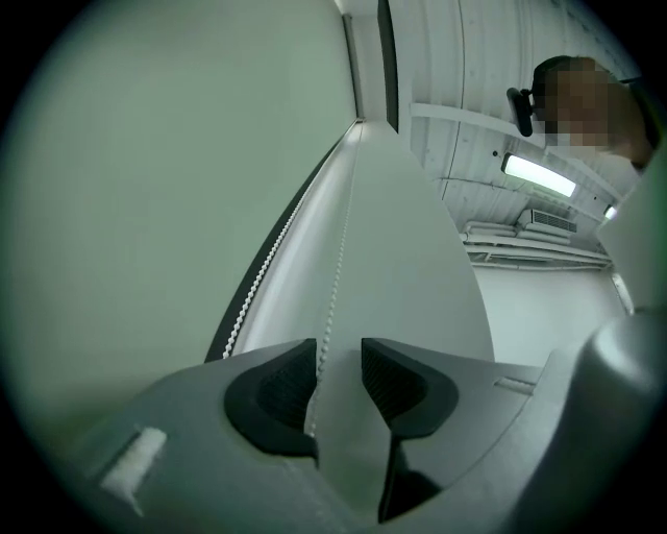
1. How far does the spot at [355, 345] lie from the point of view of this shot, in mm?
About 111 mm.
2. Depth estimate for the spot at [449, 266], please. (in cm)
Looks like 13.0 cm.
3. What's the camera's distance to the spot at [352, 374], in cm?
Depth: 10.0 cm.
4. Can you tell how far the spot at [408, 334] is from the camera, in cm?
The spot at [408, 334] sits about 11.0 cm away.
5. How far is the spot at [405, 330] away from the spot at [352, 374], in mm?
They're about 53 mm apart.
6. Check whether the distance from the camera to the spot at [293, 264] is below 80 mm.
no
